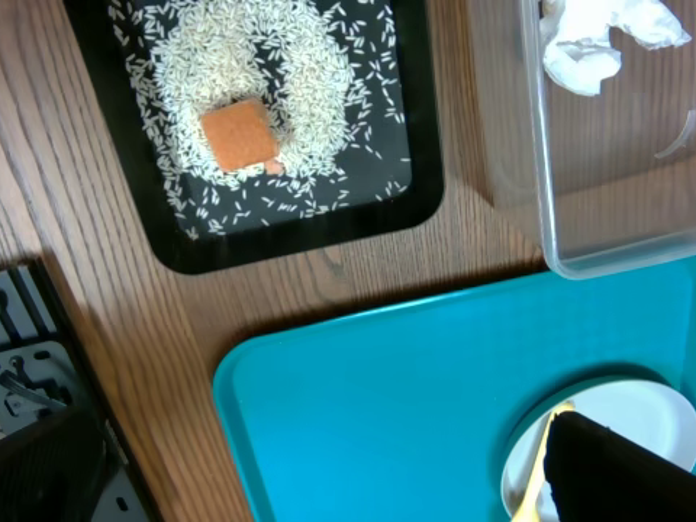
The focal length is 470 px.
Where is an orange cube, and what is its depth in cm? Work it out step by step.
Pixel: (244, 145)
Edges: (210, 146), (268, 126)
Size in pixels = √((268 − 210)² + (146 − 126)²) = 61 px
Actual size ≈ 3.7 cm
Distance = focal length × actual size / size in pixels = 470 × 3.7 / 61 = 28.5 cm
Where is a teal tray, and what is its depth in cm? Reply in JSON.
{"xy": [376, 399], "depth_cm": 39.3}
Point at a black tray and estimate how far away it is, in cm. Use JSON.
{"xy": [209, 254], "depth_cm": 32.5}
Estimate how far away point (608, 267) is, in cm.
25.9
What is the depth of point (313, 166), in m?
0.317
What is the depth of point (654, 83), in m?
0.323
